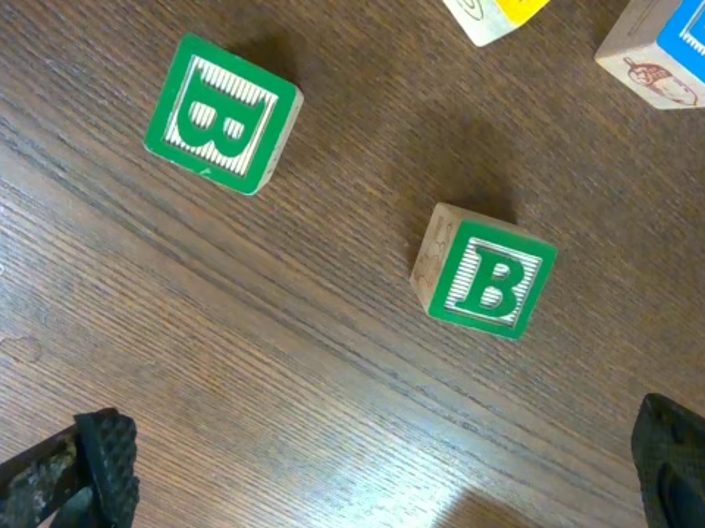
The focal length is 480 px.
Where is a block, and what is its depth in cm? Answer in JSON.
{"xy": [229, 104], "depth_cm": 11.7}
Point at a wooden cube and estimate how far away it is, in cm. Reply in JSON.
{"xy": [504, 21], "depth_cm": 11.9}
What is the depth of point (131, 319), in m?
0.161
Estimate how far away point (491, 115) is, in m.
0.152
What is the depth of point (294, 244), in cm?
15.8
